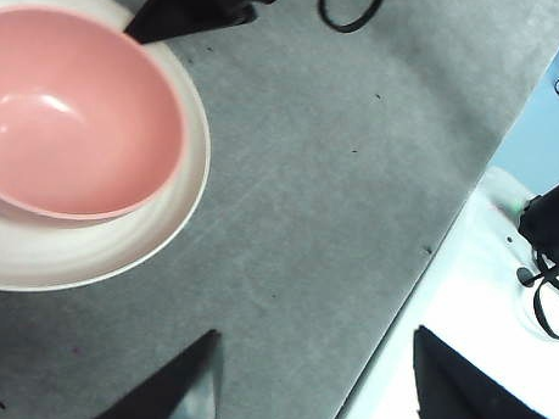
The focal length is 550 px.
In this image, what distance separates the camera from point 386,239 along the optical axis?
0.449 m

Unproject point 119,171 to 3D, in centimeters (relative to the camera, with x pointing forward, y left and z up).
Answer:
(35.3, 9.9, 2.4)

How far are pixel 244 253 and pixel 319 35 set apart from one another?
25.4 centimetres

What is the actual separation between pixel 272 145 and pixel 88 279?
193 mm

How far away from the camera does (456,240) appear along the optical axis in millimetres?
480

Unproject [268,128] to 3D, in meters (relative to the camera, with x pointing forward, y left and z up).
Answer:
(0.451, 0.009, 0.066)

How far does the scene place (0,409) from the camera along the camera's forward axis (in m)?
0.292

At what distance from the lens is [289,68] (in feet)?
1.620

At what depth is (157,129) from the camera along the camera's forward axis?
1.176 feet

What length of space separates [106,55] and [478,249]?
341mm

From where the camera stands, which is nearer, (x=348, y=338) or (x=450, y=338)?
(x=348, y=338)

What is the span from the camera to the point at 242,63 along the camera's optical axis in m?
0.472

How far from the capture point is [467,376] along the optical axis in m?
0.094

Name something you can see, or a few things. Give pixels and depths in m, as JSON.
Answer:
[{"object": "plate", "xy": [68, 266], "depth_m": 0.308}, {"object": "bowl", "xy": [49, 115], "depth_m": 0.352}]

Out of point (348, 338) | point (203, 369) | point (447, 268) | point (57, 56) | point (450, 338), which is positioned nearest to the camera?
point (203, 369)

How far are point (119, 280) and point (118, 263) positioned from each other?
0.036 m

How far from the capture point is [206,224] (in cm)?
38.9

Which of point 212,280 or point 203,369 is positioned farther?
point 212,280
